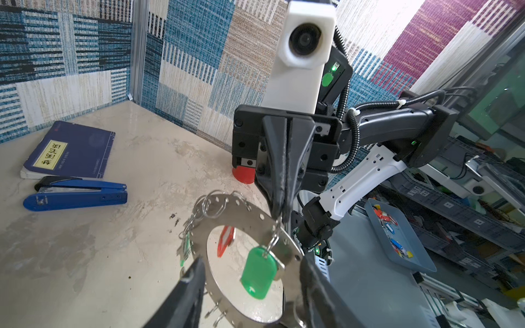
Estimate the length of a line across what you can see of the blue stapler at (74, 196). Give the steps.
Real size ≈ 6.2 cm
Edge pixels: (73, 177), (76, 208)
Apparent size = √((76 − 73)² + (208 − 177)²) = 31 px
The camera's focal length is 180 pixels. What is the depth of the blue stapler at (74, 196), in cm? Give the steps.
Distance from the camera = focal length × real size ÷ apparent size = 180 × 6.2 ÷ 31 = 36.0 cm
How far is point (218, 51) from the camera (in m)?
0.648
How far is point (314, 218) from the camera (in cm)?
48.0
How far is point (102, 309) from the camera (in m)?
0.290
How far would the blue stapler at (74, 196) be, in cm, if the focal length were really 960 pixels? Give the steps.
Distance from the camera = focal length × real size ÷ apparent size = 960 × 6.2 ÷ 31 = 192.0 cm
